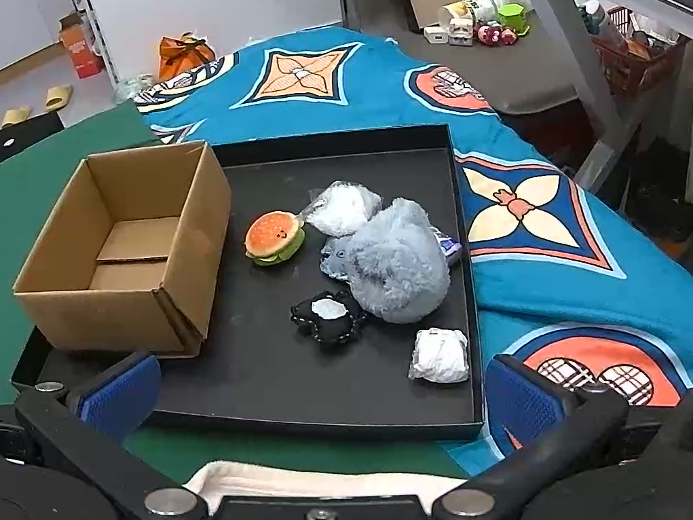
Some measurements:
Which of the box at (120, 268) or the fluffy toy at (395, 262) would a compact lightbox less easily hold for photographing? The box
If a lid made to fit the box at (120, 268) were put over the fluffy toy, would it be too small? No
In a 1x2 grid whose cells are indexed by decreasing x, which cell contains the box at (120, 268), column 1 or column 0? Column 1
